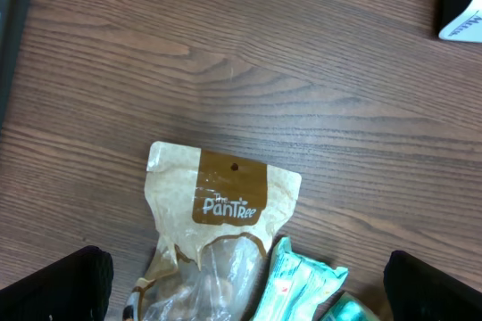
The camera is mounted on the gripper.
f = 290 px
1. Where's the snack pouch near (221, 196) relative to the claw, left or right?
Left, as far as I can tell.
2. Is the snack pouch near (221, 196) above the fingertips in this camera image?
Yes.
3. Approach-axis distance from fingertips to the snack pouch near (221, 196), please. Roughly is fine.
6 inches or so.
